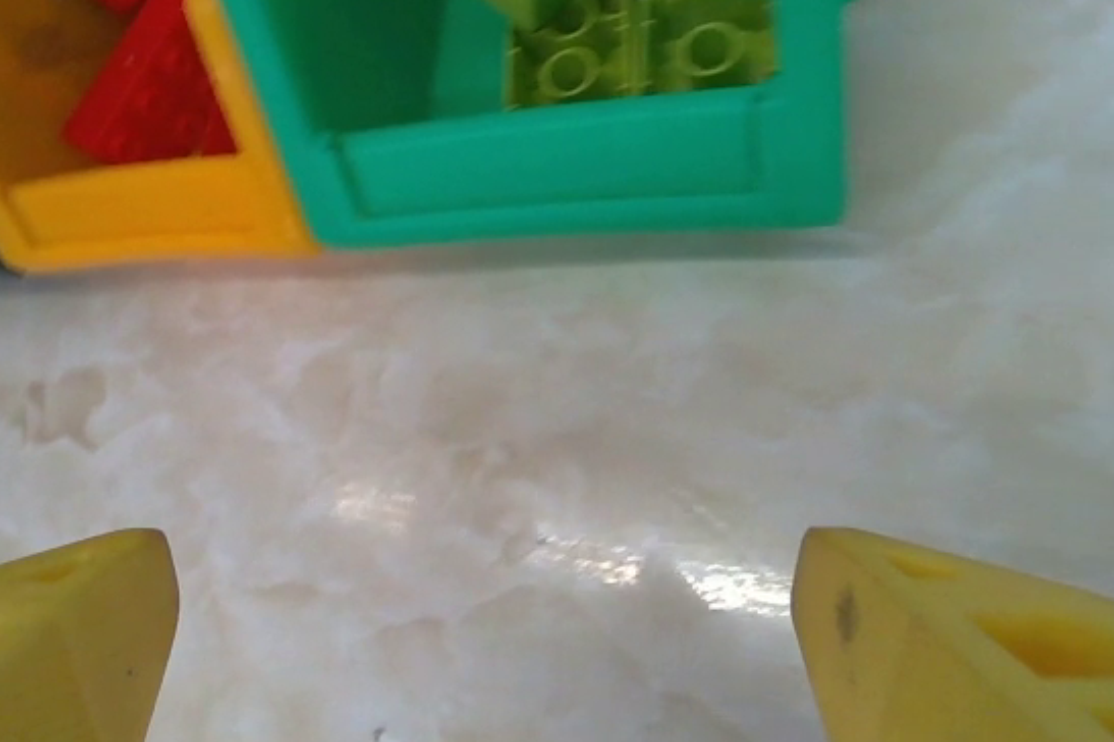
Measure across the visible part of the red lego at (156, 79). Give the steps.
True size ≈ 3.5 cm
Edges: (115, 52), (210, 115)
Size in pixels = √((210 - 115)² + (115 - 52)²) = 114 px
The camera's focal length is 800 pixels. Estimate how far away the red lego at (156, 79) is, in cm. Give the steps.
Depth = focal length · true size / size in pixels = 800 · 3.5 / 114 = 24.6 cm
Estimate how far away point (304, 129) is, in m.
0.181
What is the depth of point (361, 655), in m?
0.193
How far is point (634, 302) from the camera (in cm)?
19.3
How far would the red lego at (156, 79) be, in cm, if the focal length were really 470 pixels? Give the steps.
Depth = focal length · true size / size in pixels = 470 · 3.5 / 114 = 14.4 cm
